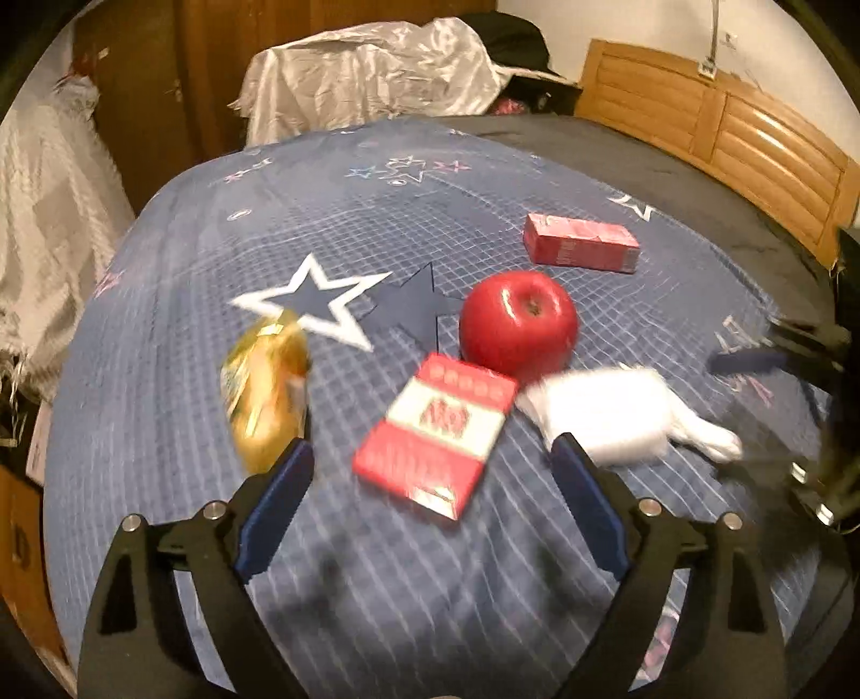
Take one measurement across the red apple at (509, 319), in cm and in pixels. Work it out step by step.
True size ≈ 7.4 cm
Edge pixels: (465, 299), (574, 349)
Size in the image = √((574 - 465)² + (349 - 299)²) = 120 px
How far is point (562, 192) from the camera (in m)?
0.477
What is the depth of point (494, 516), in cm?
15.1
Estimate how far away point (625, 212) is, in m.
0.451
